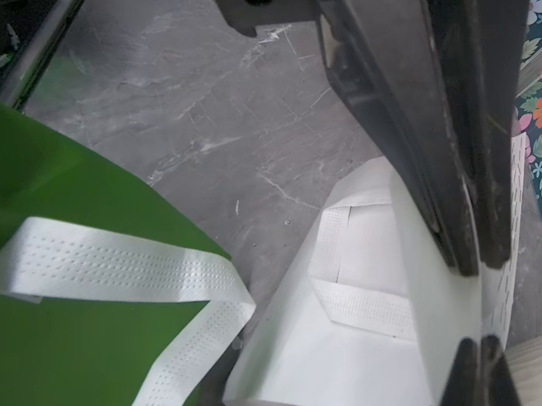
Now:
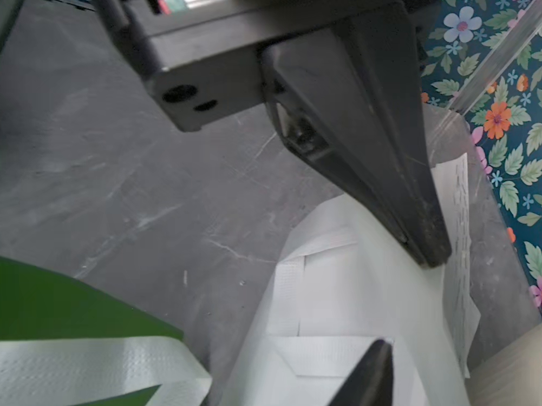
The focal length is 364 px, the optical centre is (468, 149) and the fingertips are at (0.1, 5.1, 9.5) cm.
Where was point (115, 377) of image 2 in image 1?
[173, 283]
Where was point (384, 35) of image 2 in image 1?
out of view
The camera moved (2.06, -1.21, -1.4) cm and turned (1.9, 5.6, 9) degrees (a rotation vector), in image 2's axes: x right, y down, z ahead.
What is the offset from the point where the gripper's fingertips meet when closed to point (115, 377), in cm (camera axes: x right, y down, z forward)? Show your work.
Same point in image 1: (173, 283)
Lens distortion: small, but non-square pixels can throw off triangulation
Depth ≈ 17.5 cm
Right of the camera ≈ -17.1 cm
Down from the camera ≈ 10.2 cm
Offset = (right, down, depth) - fingertips = (-17.1, 10.2, 17.5) - (0.1, 5.1, 9.5) = (-17.2, 5.1, 8.0) cm
Between the fingers? no
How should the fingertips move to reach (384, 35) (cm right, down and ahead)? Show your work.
Same point in image 1: out of view, so can't triangulate
Depth ≈ 11.0 cm
Right of the camera ≈ -2.5 cm
Down from the camera ≈ -3.2 cm
Offset = (right, down, depth) - fingertips = (-2.5, -3.2, 11.0) - (0.1, 5.1, 9.5) = (-2.6, -8.3, 1.5) cm
Between the fingers? no
